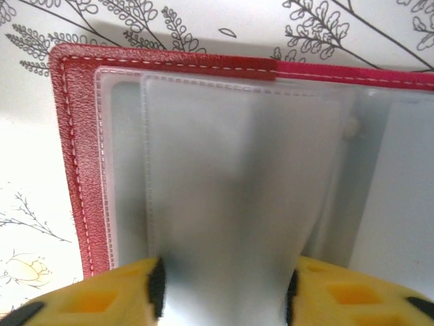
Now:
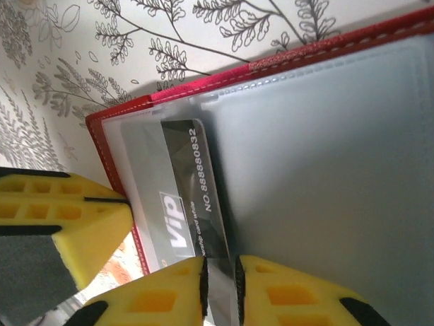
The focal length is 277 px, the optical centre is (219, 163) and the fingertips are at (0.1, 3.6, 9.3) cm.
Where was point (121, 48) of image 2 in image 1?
out of view
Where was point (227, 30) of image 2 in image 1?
[423, 24]
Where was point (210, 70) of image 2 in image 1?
[377, 61]
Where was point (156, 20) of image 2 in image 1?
out of view
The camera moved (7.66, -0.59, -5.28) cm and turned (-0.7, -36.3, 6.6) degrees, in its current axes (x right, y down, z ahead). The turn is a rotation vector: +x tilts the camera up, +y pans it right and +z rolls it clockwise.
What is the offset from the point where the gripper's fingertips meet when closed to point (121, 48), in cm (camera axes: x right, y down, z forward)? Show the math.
Same point in image 1: out of view, so can't triangulate
Estimated depth ≈ 11.0 cm
Right of the camera = (x - centre x) · depth / focal length = (121 - 219) · 11.0 / 277 = -3.9 cm
Down from the camera = (y - centre y) · depth / focal length = (48 - 163) · 11.0 / 277 = -4.6 cm
From the fingertips = (right, down, depth) - fingertips = (-3.9, -4.6, 11.0) - (0.1, 3.6, 9.3) = (-4.0, -8.2, 1.7) cm
Would the fingertips close on that exact spot? no
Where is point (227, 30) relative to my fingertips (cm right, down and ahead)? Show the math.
Same point in image 1: (423, 24)
Lens distortion: small
Without the rotation = (423, 24) rotated by (0.7, 36.3, -6.6) degrees = (1032, -287)
Shift in x = 1032 - 227 = 805 px
Pixels from centre = 1032 - 219 = 813 px
Depth = (focal length · move right - pixels from centre · move ahead) / shift = (277 · 7.66 - 813 · (-5.28)) / 805 = (2121.82 - (-4292.64)) / 805 = 6414.46 / 805 = 8.0 cm
Right of the camera = (x - centre x) · depth / focal length = (227 - 219) · 8.0 / 277 = 0.2 cm
Down from the camera = (y - centre y) · depth / focal length = (30 - 163) · 8.0 / 277 = -3.8 cm
From the fingertips = (right, down, depth) - fingertips = (0.2, -3.8, 8.0) - (0.1, 3.6, 9.3) = (0.1, -7.4, -1.3) cm
Would the fingertips close on that exact spot? no
